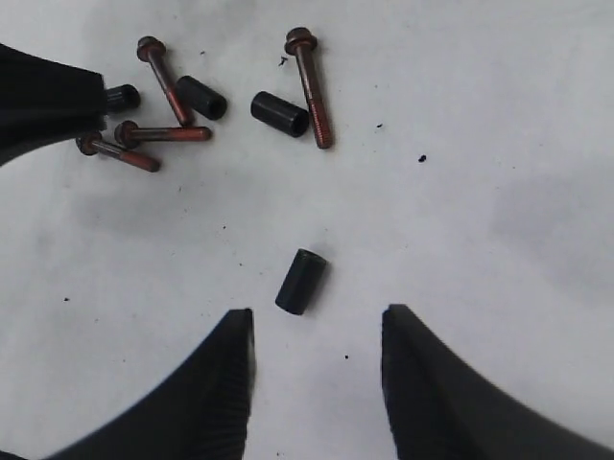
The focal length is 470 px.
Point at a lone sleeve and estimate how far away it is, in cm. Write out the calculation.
Location: (300, 282)
Endpoints: (288, 312), (316, 254)
Size in the image = sqrt((316 - 288)^2 + (312 - 254)^2) = 64 px
Real size: about 3.6 cm
Depth = focal length * real size / size in the image = 470 * 3.6 / 64 = 26.4 cm
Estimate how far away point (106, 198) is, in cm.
35.6
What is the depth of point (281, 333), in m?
0.279
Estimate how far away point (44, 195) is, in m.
0.386
